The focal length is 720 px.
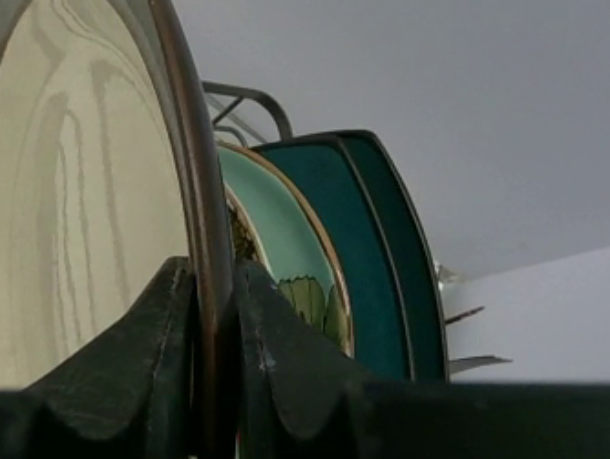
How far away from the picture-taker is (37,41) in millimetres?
206

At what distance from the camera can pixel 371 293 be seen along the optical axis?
1.079ft

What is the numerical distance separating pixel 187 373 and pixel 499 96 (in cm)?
42.3

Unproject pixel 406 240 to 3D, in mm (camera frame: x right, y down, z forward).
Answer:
(45, 4, 339)

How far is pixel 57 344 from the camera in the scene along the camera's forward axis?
8.54 inches

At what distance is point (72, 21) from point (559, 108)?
378 mm

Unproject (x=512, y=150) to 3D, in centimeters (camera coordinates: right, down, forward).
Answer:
(14.7, -5.7, 53.4)

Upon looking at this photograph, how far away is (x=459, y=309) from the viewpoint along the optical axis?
26.83 inches

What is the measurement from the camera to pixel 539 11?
42.7 cm

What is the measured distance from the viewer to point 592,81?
0.461 m

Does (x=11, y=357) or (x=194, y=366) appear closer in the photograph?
(x=194, y=366)

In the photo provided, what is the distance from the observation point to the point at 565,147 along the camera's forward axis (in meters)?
0.517

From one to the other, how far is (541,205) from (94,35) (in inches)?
18.26

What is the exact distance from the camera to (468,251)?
0.656 meters

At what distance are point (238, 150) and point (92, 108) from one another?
14.2 centimetres

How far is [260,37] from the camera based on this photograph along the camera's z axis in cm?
49.5

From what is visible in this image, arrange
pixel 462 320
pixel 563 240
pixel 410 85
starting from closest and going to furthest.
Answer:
pixel 410 85
pixel 563 240
pixel 462 320

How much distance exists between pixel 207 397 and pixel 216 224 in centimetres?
2.8

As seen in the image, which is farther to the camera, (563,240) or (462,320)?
(462,320)

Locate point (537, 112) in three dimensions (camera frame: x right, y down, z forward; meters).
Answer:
(0.153, -0.078, 0.495)

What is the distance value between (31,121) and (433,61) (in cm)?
32.0

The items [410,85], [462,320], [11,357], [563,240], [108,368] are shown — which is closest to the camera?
[108,368]
